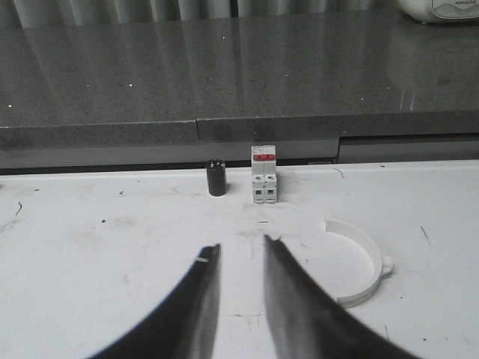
Query: Give three numbers, x, y, z, in centimetres: the position of the breaker relative to the camera, with axes x forward, y left, z up.
Result: (52.1, -3.8, 2.2)
Query: Estimate the offset from the camera to the cylinder in centimetres, expressed along x forward, y left, z up.
Result: (54.4, 3.2, 0.7)
